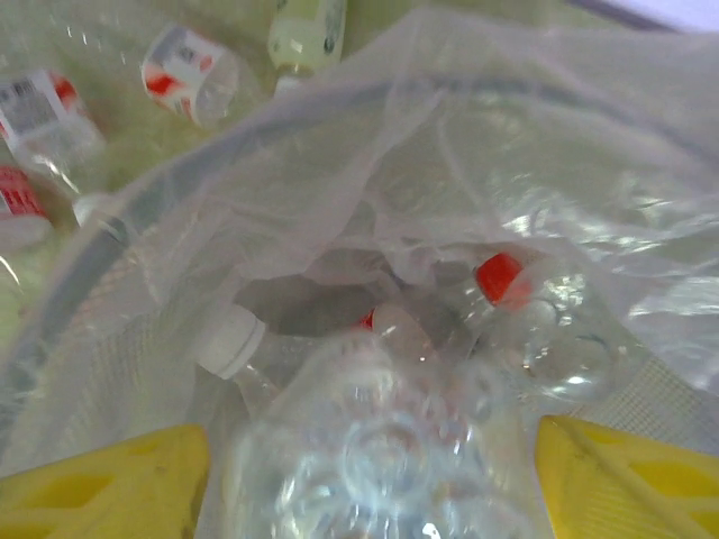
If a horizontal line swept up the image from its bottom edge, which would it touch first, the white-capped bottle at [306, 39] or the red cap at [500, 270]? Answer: the red cap
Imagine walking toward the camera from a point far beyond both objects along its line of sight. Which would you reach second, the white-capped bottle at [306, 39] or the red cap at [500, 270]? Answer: the red cap
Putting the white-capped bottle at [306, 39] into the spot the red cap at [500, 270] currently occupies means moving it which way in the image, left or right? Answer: right
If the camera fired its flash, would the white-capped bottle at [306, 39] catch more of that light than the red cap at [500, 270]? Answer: no
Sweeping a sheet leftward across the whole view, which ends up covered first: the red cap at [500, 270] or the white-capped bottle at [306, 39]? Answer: the red cap
